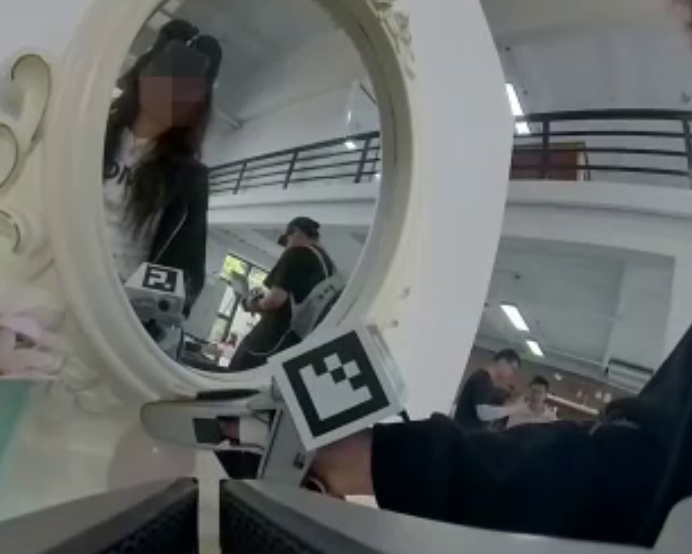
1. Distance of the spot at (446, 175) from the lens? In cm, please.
I'd say 72.0 cm.
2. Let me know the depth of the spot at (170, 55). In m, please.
The camera is 0.278 m from the spot at (170, 55).
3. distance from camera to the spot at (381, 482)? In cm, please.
22.6 cm from the camera.
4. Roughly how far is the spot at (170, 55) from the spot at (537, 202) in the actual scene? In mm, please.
They're about 3205 mm apart.
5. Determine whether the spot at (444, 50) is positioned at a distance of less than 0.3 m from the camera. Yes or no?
no
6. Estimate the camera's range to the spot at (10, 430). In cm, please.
14.0 cm.
